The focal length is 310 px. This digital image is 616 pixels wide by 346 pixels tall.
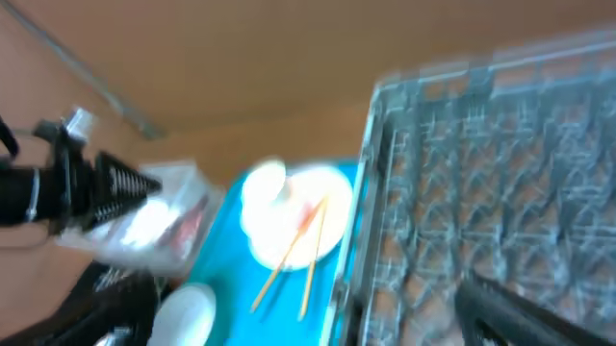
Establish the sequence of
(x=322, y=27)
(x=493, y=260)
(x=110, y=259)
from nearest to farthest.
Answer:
(x=493, y=260), (x=322, y=27), (x=110, y=259)

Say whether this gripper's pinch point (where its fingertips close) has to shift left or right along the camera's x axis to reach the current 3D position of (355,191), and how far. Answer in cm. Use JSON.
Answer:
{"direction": "right", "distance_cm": 6.2}

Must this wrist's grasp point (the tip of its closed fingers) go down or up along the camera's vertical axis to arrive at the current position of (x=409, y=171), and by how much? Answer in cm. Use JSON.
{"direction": "up", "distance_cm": 3.5}

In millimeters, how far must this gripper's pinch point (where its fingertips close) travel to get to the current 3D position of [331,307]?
241

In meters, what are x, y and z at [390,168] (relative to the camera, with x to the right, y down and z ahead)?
(0.128, -0.004, 0.470)

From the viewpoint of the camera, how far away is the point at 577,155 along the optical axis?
367mm

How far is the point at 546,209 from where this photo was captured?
35.2 centimetres

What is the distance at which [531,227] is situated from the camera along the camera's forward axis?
347mm

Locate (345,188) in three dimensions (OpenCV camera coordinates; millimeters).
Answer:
(63, 28, 498)

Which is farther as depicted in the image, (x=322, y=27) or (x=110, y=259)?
(x=110, y=259)

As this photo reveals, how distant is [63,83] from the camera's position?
2.907 feet

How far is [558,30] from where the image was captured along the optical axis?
0.475 meters

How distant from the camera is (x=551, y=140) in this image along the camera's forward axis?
388mm

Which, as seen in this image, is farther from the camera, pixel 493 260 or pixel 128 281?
pixel 493 260

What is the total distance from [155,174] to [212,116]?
0.874 ft

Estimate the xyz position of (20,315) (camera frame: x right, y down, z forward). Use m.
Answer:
(-0.666, 0.338, 0.726)

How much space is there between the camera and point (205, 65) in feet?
2.388

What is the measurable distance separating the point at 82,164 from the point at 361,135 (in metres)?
0.432

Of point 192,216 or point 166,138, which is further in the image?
point 166,138

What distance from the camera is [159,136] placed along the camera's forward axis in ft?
3.268

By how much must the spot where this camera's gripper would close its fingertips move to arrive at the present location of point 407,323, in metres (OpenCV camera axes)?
(0.114, 0.134, 0.250)

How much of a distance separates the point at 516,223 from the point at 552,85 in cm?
18.2

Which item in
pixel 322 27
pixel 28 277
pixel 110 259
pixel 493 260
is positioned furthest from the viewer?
pixel 28 277

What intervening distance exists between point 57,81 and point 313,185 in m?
0.839

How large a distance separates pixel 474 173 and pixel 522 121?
96 millimetres

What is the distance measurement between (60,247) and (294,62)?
0.799m

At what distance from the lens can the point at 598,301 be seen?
0.285 meters
